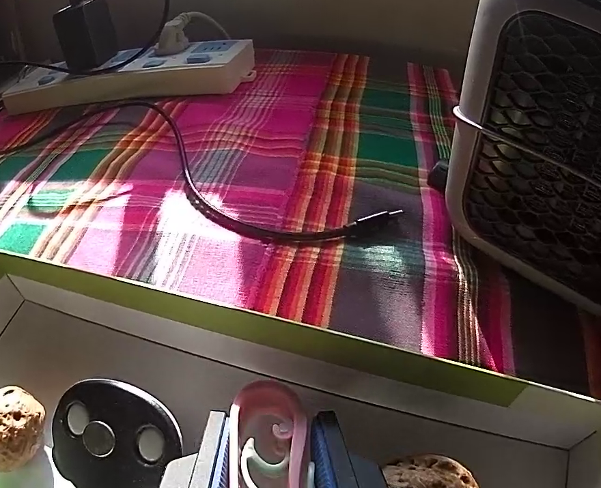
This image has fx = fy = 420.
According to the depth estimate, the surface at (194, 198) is 21.5 cm from the camera.
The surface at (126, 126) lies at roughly 28.7 cm from the camera.
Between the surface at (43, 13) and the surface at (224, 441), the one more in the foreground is the surface at (224, 441).
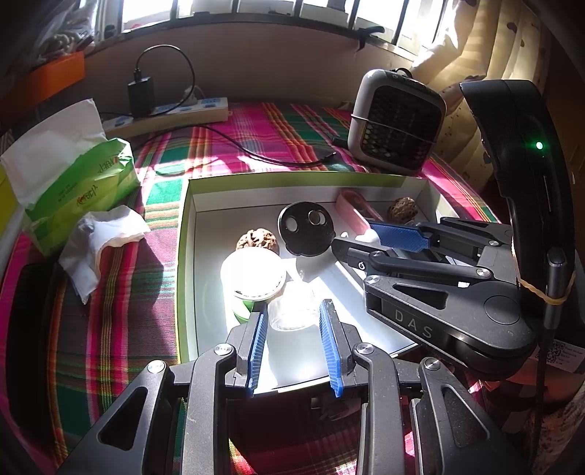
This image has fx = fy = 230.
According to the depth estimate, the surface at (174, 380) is 6.1 cm from the camera.
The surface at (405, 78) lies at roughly 18.6 cm from the camera.
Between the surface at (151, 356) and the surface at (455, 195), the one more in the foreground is the surface at (151, 356).
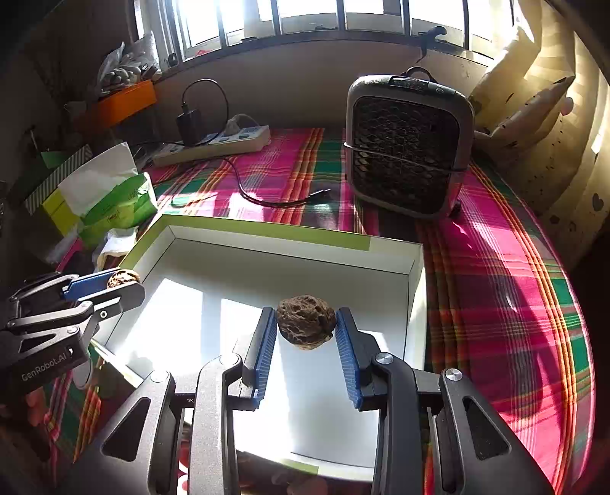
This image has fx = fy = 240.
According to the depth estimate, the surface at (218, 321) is 16.3 cm from the camera.
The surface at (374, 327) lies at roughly 14.8 cm from the camera.
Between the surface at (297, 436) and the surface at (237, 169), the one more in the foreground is the surface at (297, 436).
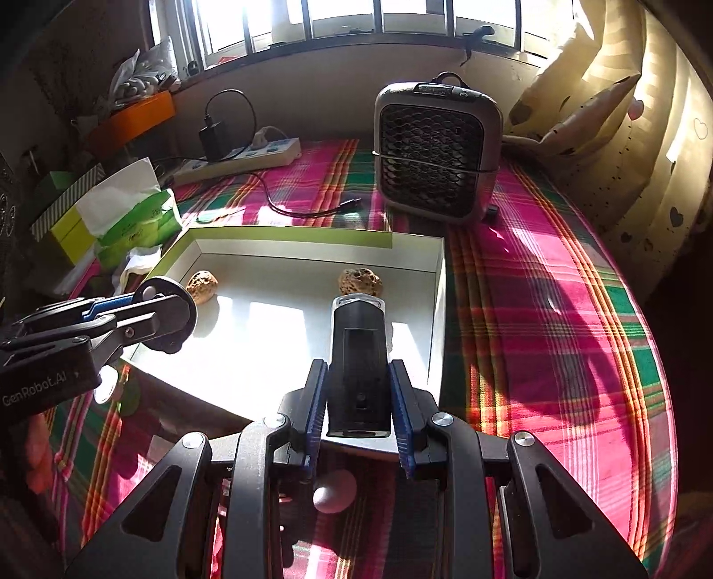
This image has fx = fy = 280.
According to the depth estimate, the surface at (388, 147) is 22.2 cm from the camera.
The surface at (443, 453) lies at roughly 6.8 cm from the camera.
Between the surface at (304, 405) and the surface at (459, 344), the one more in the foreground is the surface at (304, 405).
